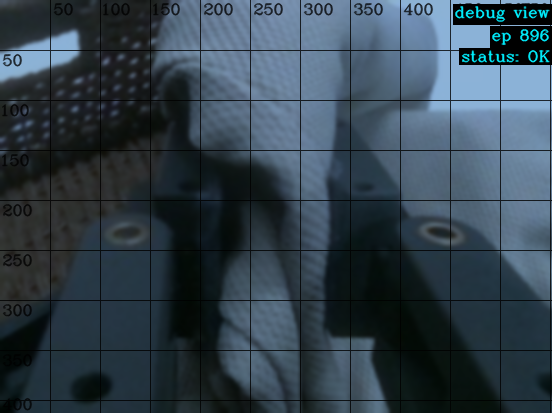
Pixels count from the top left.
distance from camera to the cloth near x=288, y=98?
approximately 0.089 m

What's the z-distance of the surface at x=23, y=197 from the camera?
approximately 0.313 m

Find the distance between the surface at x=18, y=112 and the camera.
approximately 0.300 m

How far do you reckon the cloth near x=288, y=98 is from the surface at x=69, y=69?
approximately 0.253 m

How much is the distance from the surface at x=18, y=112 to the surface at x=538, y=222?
approximately 0.277 m

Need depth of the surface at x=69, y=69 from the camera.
approximately 0.300 m

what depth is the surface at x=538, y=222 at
approximately 0.146 m

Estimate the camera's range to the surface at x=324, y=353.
approximately 0.093 m

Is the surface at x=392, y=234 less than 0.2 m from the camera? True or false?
true

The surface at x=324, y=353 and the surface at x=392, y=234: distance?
approximately 0.025 m

